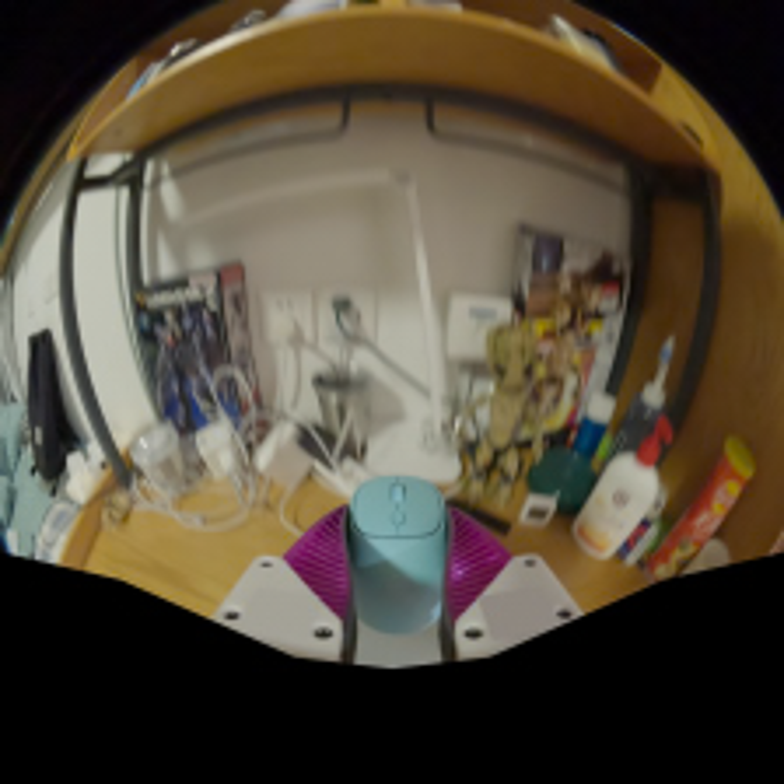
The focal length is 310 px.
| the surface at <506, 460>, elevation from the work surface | 64 millimeters |
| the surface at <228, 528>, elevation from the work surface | 0 millimeters |
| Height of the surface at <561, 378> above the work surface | 146 millimeters |
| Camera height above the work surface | 332 millimeters |
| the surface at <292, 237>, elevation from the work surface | 336 millimeters |
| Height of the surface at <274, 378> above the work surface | 103 millimeters |
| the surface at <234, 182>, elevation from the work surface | 446 millimeters |
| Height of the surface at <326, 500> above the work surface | 0 millimeters |
